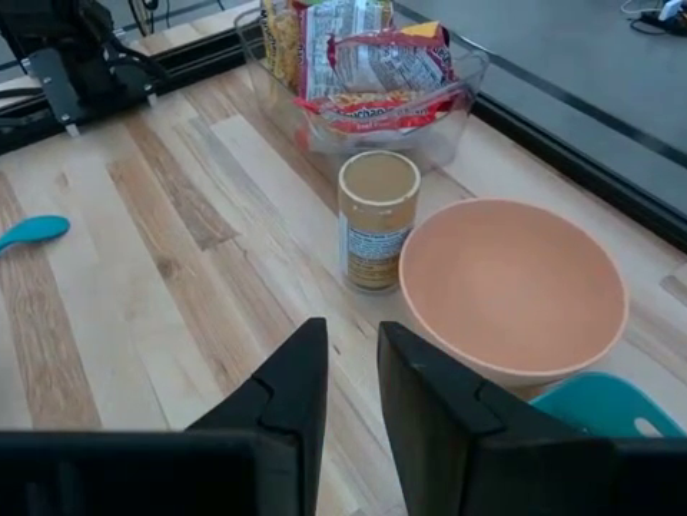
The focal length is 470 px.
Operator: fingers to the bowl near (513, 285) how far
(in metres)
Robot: Approximately 0.312 meters.
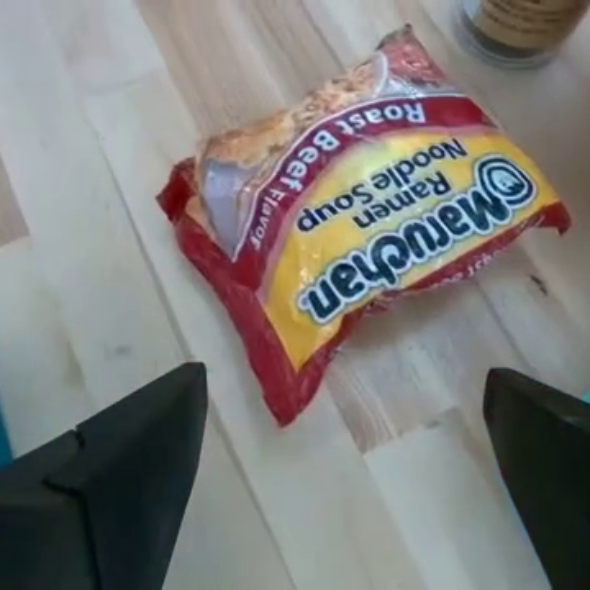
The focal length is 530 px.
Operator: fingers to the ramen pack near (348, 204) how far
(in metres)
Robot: Approximately 0.085 meters.
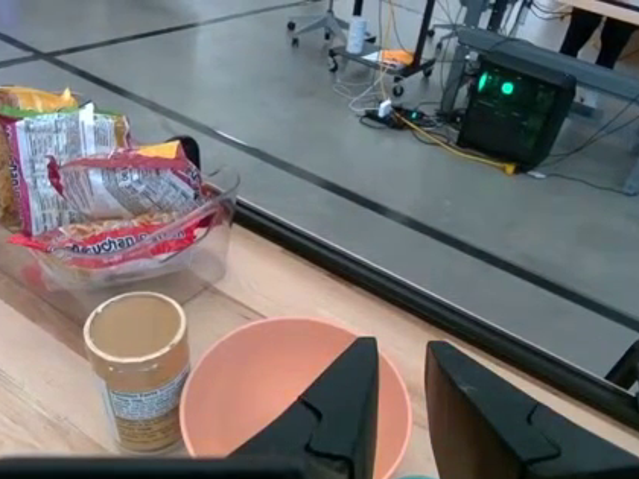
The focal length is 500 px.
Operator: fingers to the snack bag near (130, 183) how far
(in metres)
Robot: Approximately 0.359 meters.
